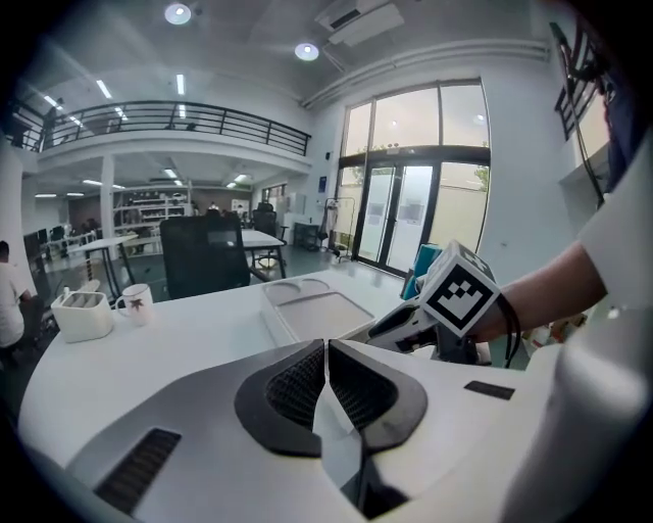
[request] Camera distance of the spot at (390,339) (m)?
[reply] Approximately 0.187 m.
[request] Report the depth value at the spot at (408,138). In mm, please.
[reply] Somewhere near 2485 mm.
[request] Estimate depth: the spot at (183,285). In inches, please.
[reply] Roughly 25.2 in.
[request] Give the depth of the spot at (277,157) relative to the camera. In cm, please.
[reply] 373.8 cm from the camera.
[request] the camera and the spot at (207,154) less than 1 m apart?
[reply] No.
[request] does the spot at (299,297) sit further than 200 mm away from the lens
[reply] Yes.
